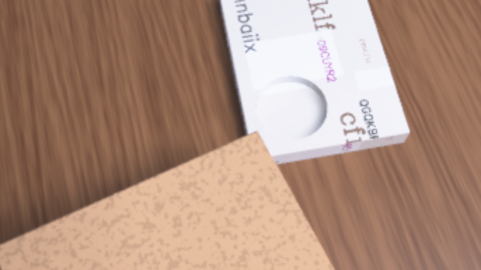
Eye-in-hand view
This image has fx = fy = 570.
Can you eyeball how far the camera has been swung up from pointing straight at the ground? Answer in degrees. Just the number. 26
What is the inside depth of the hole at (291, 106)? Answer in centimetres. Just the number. 0.6
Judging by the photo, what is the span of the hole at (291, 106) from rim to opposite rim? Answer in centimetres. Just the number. 3.2
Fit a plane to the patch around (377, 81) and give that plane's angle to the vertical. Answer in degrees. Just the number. 90
